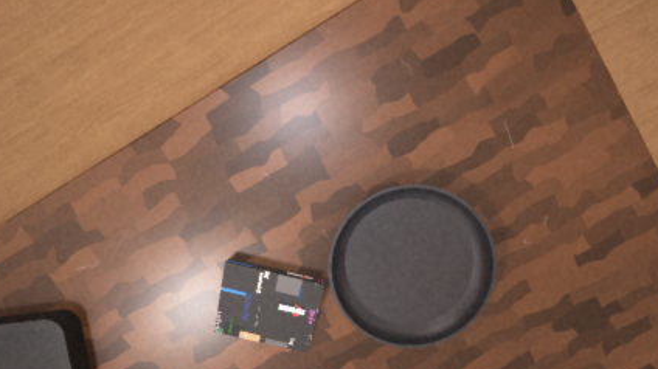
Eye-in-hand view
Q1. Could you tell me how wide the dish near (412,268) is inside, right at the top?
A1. 4 inches

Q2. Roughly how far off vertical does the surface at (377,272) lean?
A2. 90°

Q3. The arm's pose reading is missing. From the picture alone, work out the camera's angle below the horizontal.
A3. 85°

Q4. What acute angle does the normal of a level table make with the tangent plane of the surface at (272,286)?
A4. 79°

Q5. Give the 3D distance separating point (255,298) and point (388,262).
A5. 4 inches

